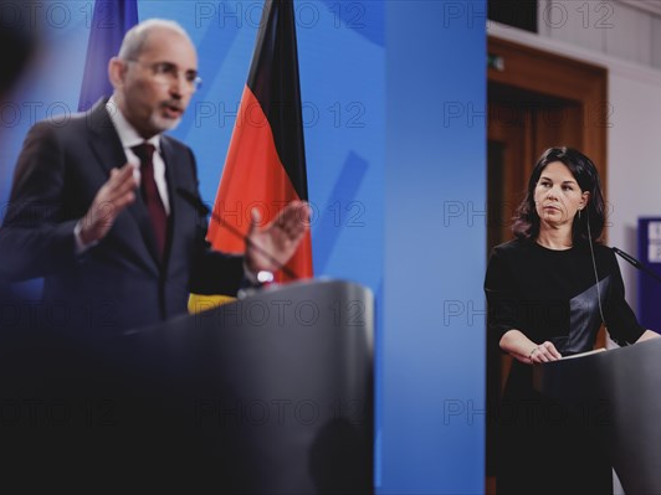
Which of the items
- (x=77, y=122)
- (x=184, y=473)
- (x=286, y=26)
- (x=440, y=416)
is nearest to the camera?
(x=184, y=473)

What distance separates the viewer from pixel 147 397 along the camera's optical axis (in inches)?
136

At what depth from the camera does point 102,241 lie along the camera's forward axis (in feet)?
12.9

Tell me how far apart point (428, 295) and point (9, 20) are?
2.28m

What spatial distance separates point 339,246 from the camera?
5.53 metres

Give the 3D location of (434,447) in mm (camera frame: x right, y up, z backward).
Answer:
(328, -633, -6186)

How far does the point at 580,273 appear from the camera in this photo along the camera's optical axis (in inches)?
210

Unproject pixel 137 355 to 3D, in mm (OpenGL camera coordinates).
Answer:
(-346, -194, -3498)

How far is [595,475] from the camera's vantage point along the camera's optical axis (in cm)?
497

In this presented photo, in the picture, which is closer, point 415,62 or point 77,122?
point 77,122

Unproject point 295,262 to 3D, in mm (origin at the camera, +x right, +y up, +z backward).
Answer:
(-93, -39, -5148)

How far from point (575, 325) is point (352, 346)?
1683mm

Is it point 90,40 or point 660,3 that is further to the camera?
point 660,3

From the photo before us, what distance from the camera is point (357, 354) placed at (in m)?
3.67

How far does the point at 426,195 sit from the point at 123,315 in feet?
7.41

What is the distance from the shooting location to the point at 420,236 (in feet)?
19.8

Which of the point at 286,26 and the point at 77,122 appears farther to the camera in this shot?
the point at 286,26

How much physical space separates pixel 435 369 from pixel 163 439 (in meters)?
2.82

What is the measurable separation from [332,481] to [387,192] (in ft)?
7.65

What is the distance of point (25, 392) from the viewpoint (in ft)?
12.0

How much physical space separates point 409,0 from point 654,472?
2230 mm

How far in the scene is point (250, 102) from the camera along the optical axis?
5.07m

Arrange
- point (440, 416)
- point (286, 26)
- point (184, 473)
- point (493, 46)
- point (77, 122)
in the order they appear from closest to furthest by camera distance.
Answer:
point (184, 473), point (77, 122), point (286, 26), point (440, 416), point (493, 46)
